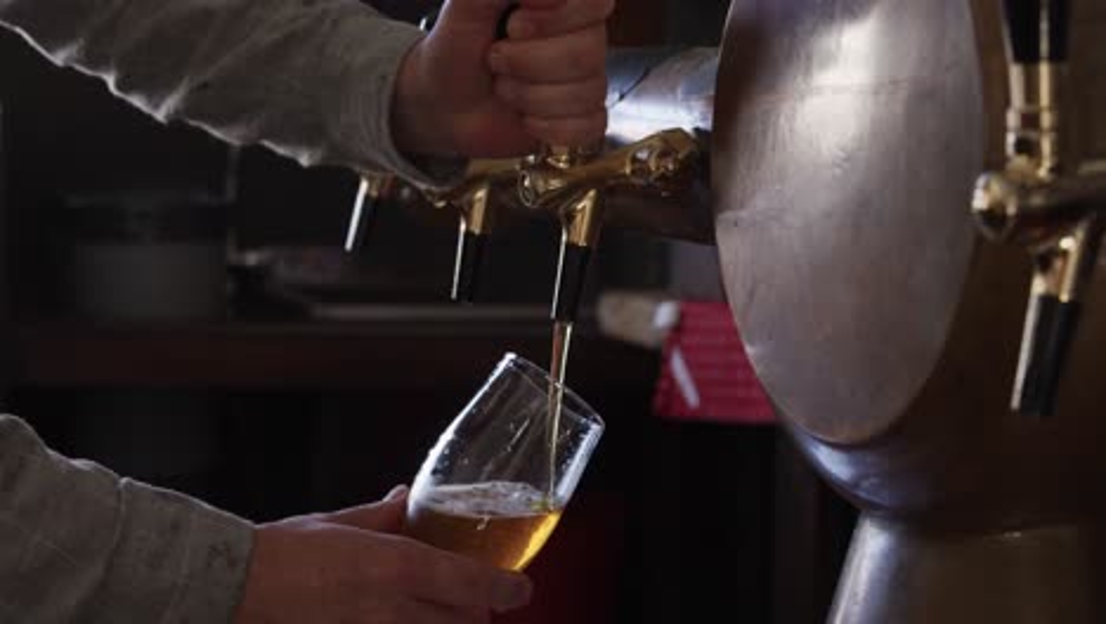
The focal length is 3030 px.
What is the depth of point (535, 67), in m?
1.611
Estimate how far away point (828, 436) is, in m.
1.352
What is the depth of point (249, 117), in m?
1.894
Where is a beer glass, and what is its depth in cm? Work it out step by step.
Location: (504, 466)
Opposite edges: (447, 549), (561, 386)
Apparent size = sqrt((561 - 447)^2 + (549 - 386)^2) = 199 px
Actual size ≈ 10.5 cm
Distance from the camera = focal length * actual size / apparent size = 3030 * 10.5 / 199 = 159.9 cm
